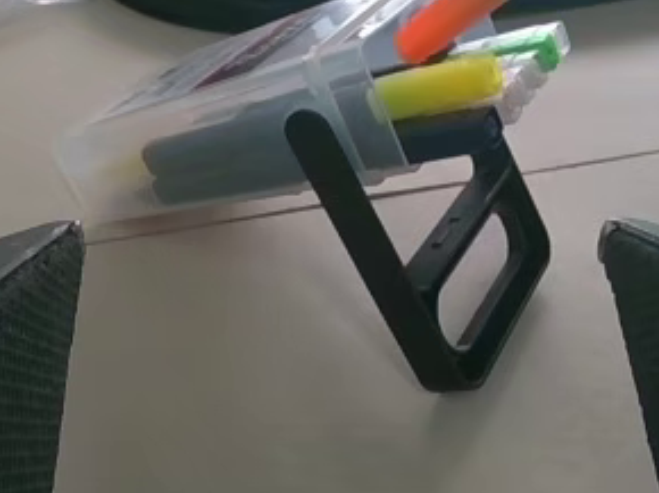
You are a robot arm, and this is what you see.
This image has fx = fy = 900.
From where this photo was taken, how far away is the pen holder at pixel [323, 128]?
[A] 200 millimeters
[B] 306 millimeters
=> A
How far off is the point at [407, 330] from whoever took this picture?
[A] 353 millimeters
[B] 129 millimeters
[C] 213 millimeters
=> C
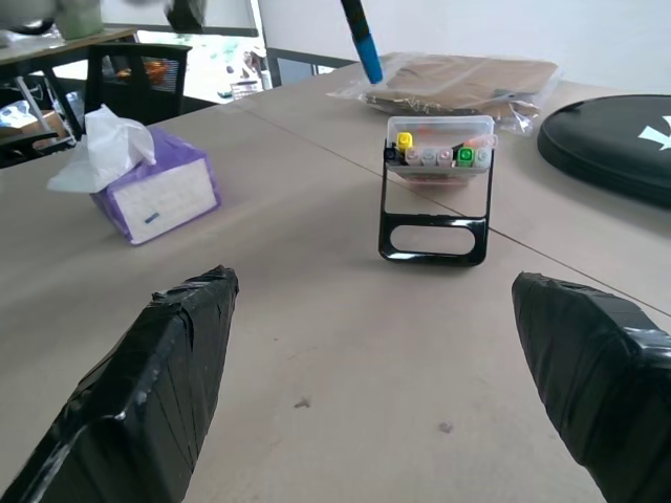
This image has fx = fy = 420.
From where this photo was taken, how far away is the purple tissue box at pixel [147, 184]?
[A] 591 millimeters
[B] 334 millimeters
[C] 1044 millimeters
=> B
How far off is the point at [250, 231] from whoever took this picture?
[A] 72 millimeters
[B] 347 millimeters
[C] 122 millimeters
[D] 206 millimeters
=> B
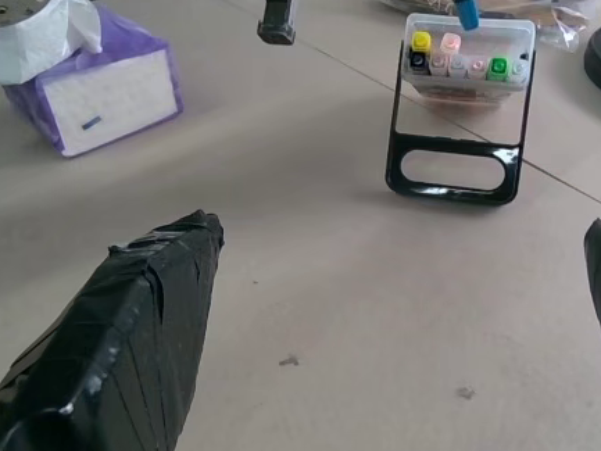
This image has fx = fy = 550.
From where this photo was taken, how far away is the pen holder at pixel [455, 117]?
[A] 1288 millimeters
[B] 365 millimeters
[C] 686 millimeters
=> B
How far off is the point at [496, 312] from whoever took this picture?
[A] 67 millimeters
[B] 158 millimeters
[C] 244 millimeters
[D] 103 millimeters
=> C
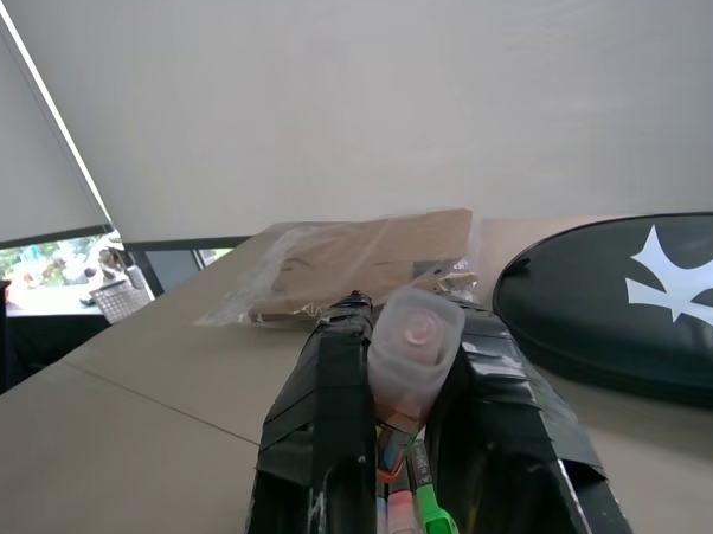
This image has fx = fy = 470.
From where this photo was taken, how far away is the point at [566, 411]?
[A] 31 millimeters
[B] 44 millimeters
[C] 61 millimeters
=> C
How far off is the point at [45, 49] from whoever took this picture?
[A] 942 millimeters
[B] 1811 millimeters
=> A
